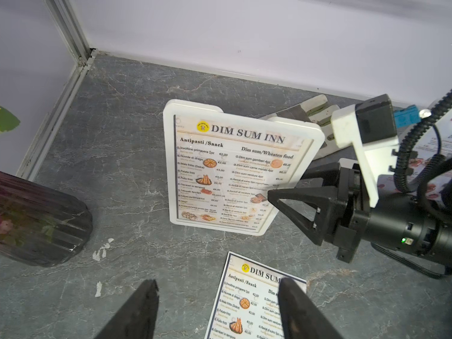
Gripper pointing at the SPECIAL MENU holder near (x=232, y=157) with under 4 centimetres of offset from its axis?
Yes.
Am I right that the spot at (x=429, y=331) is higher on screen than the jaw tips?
No.
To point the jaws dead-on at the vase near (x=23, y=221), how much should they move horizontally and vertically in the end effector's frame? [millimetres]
Left by 231 millimetres / down by 67 millimetres.
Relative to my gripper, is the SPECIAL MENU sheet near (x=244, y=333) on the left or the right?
Right.
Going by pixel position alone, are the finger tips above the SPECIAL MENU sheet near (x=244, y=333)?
Yes.
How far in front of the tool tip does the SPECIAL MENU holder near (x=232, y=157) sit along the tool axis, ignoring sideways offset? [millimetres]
160 millimetres.
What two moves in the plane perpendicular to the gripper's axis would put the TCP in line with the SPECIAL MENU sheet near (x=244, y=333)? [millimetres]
Right by 47 millimetres / down by 251 millimetres.
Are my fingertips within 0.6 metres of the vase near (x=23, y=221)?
Yes.
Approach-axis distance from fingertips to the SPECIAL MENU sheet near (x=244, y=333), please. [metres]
0.112 metres.
